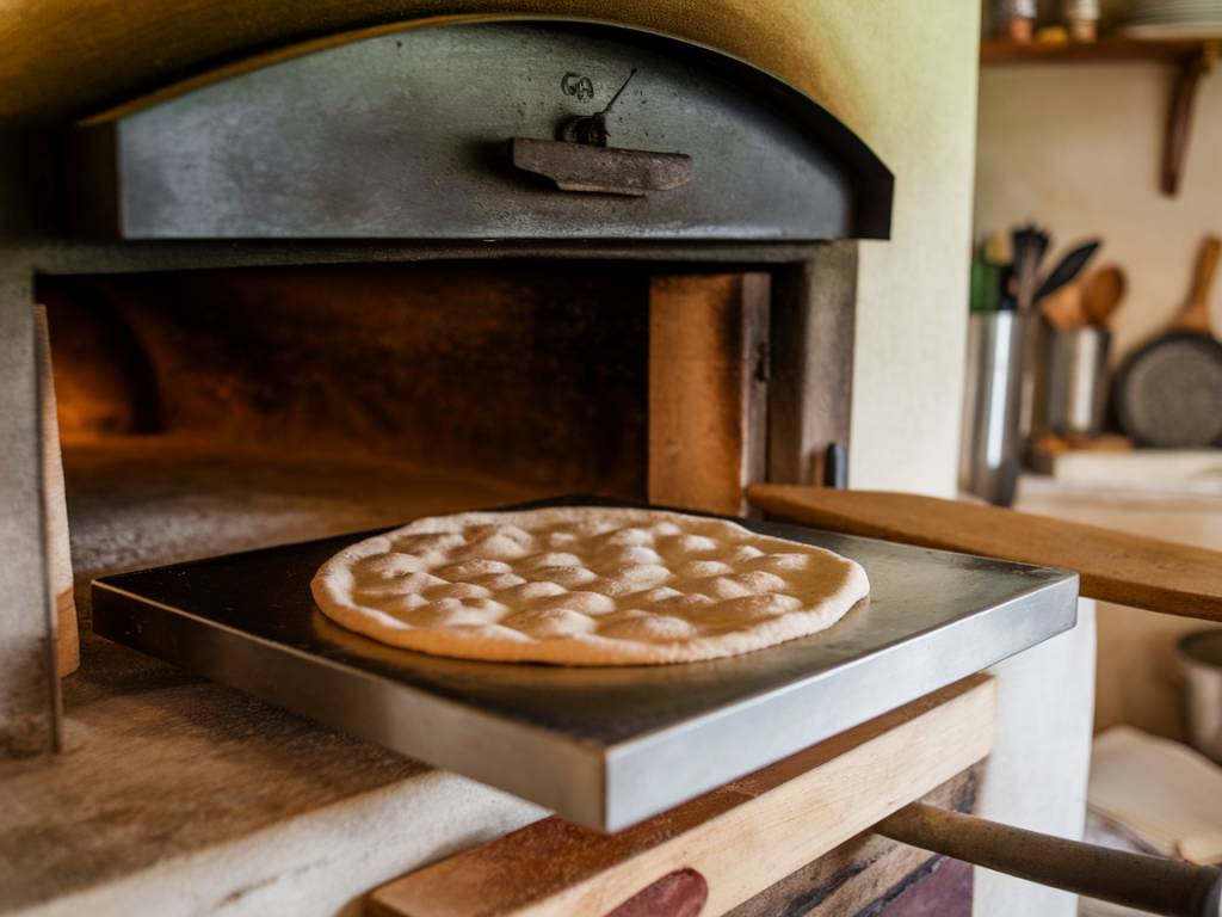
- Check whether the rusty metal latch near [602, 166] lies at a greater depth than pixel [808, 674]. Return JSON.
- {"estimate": true}
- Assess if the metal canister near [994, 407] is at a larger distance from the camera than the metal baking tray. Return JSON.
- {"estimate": true}
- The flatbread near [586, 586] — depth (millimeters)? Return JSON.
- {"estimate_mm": 1000}
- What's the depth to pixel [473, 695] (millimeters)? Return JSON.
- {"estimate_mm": 843}
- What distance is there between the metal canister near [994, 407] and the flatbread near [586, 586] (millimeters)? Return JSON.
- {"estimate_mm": 1150}
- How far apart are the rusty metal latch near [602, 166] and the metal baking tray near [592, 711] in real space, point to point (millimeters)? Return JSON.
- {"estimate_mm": 376}
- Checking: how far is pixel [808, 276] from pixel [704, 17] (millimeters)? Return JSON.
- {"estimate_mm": 234}
